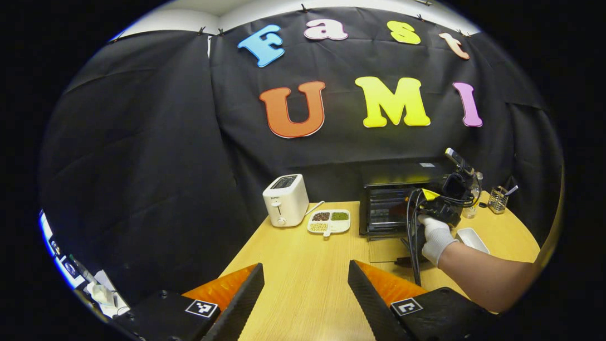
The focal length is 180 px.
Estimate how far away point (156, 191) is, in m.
0.527
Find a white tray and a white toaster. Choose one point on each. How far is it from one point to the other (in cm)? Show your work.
White tray: pixel (337, 227), depth ≈ 57.4 cm
White toaster: pixel (285, 197), depth ≈ 58.7 cm
Difference across the image ≈ 20.6 cm
Depth difference = 58.7 − 57.4 = 1.3 cm
Distance = √(difference across the image² + depth difference²) = √(20.6² + 1.3²) = 20.6 cm
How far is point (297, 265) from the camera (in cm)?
44.8
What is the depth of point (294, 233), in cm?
60.0
